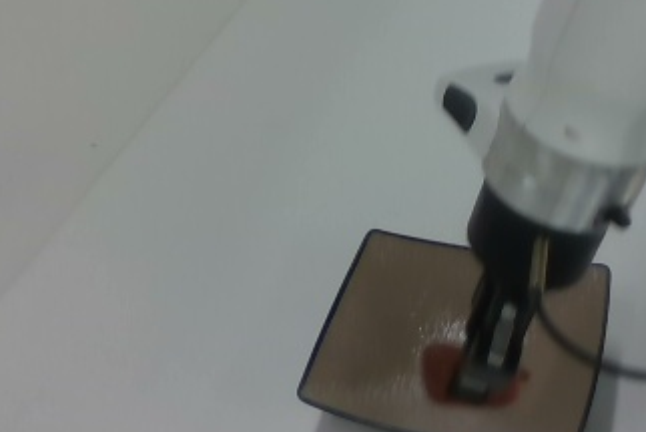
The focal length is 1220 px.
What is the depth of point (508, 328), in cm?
70.2
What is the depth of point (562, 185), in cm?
63.3
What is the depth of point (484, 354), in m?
0.695
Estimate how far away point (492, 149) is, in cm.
66.5
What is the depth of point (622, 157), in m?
0.620
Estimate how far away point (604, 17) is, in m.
0.574
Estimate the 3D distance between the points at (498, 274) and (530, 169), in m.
0.080
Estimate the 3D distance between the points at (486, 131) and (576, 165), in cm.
6.2
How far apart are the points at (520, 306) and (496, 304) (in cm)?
1.4
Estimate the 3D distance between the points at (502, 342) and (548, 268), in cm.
5.4
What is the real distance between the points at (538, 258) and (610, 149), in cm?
8.7
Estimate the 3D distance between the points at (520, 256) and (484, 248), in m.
0.024
